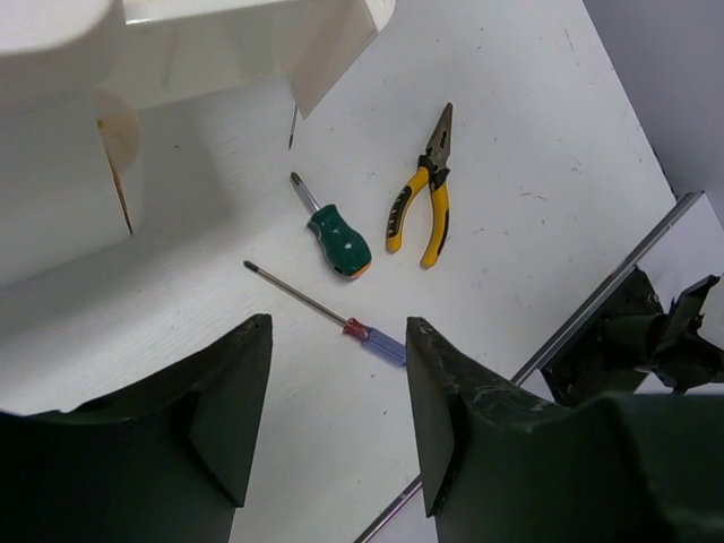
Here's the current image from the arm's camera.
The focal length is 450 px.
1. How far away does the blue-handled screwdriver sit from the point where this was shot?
37.8 cm
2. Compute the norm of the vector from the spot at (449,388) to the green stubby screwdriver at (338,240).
27.4 cm
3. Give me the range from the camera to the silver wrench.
No silver wrench in view
